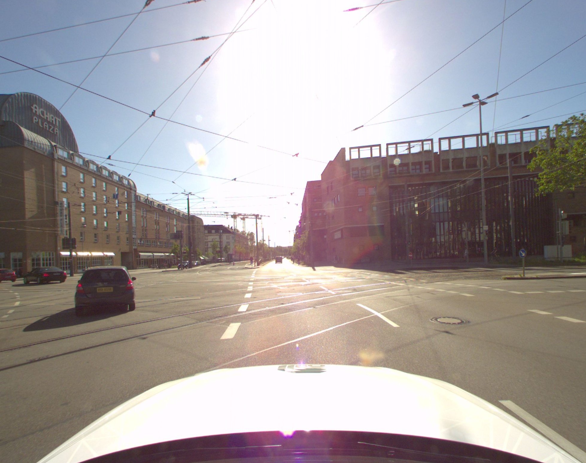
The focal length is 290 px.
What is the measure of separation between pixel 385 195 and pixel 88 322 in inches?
1888

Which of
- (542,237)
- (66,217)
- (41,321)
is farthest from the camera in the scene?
(66,217)

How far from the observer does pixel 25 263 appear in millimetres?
43185

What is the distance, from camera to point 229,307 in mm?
9473

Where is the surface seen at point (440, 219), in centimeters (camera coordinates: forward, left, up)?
(4526, -2322, 179)

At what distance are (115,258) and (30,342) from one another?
6807 centimetres

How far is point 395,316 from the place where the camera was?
264 inches

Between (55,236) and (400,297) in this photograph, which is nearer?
(400,297)

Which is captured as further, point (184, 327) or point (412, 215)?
point (412, 215)

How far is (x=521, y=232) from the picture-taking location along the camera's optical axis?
141 feet

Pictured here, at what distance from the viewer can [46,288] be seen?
2039cm

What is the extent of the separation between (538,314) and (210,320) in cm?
788

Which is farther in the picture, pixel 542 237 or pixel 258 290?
pixel 542 237

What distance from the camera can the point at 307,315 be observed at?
7322 mm

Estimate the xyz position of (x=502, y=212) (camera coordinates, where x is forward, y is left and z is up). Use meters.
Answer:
(43.29, -31.37, 2.69)

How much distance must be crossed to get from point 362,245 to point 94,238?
52.6m

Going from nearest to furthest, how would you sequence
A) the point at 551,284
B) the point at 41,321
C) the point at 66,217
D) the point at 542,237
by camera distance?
the point at 41,321
the point at 551,284
the point at 542,237
the point at 66,217

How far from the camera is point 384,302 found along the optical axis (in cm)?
882

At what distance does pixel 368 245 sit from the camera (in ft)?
164

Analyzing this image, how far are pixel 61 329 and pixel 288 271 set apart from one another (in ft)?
75.5

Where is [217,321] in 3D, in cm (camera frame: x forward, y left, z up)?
(738, 194, -230)

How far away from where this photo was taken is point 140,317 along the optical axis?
8466 millimetres

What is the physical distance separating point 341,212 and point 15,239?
167 feet
